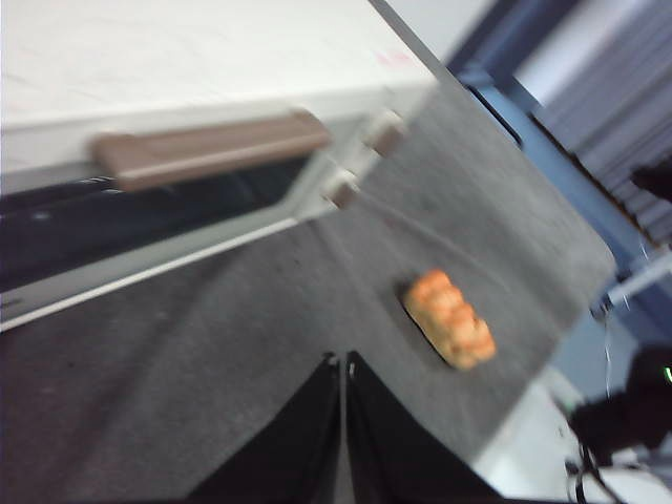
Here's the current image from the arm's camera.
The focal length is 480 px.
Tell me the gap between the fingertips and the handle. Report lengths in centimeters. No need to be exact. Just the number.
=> 15
